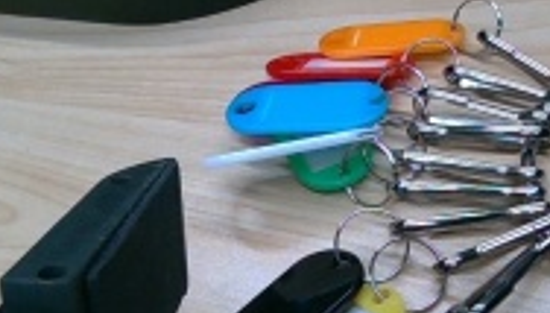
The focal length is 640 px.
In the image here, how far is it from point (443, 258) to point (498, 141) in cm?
4.1

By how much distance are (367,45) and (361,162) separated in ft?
0.167

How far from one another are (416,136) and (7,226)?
0.121 meters

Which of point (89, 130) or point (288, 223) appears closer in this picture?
point (288, 223)

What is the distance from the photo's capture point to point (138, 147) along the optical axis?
0.203 metres

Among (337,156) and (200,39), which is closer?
(337,156)

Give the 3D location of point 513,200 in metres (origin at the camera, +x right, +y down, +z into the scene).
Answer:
(0.059, 0.011, 0.150)

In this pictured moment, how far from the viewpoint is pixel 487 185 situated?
15.3 cm

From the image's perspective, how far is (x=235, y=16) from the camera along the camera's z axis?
0.801 feet

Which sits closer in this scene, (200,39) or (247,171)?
(247,171)

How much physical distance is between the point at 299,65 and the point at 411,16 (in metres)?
0.047

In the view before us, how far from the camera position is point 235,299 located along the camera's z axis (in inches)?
6.05

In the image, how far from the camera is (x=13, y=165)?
0.212 m

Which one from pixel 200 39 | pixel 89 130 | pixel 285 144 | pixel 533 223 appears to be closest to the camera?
pixel 533 223

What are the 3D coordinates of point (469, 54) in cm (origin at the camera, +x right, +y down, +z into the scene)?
(6.2, -3.2, 19.7)

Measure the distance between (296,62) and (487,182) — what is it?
2.99 inches

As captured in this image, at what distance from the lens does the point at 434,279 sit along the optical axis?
144 mm

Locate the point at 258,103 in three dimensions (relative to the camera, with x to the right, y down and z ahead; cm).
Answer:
(-0.4, -1.5, 18.8)

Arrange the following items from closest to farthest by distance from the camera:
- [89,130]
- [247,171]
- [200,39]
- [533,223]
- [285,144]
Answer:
[533,223], [285,144], [247,171], [89,130], [200,39]

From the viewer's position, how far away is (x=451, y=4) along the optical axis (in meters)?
0.217

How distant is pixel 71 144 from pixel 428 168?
0.381 feet

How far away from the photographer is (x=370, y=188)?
168mm

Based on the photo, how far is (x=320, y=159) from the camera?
0.170 metres
